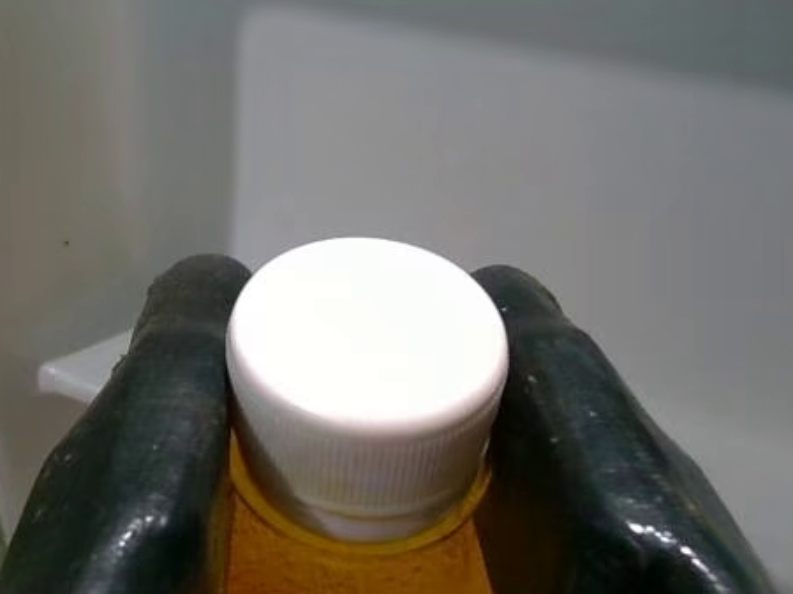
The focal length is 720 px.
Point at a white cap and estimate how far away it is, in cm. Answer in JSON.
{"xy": [369, 353], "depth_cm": 6.8}
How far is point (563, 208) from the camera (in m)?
0.184
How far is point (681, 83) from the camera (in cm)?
15.7
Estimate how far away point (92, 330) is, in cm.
23.3
